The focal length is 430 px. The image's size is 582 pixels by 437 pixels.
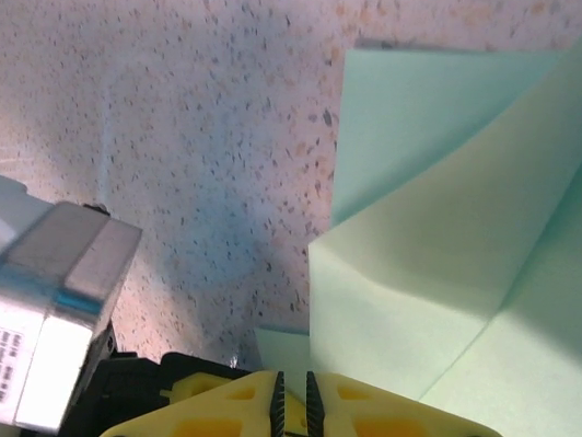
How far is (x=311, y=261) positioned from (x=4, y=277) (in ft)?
0.292

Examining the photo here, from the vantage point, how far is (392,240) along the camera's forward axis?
12.3cm

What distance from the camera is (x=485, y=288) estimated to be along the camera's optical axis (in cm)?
10.6

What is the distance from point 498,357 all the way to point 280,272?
7.8cm

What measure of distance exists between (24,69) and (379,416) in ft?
1.180

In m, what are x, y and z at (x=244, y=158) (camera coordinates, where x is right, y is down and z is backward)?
(-0.018, -0.023, -0.162)

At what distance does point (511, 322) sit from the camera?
0.103 metres

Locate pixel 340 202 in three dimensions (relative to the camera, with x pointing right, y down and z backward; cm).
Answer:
(1.5, -0.5, -13.4)

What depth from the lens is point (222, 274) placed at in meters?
0.185

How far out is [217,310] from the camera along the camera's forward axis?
0.630 ft

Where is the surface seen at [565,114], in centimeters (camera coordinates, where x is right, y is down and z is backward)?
(5.7, -2.2, -8.9)

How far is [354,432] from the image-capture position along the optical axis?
63 mm

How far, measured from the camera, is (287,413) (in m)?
0.152

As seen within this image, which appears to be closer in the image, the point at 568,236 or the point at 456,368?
the point at 568,236

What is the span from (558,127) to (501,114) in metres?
0.012

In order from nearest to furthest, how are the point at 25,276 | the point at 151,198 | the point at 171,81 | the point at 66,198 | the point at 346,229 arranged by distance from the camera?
the point at 25,276, the point at 346,229, the point at 171,81, the point at 151,198, the point at 66,198

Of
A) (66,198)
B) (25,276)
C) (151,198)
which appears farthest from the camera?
(66,198)

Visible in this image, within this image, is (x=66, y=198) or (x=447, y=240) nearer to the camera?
(x=447, y=240)

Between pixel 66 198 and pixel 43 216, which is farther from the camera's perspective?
pixel 66 198

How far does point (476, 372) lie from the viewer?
0.365ft

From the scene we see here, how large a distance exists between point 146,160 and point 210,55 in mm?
72

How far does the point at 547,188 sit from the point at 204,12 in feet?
0.443

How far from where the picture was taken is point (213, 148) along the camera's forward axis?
174mm
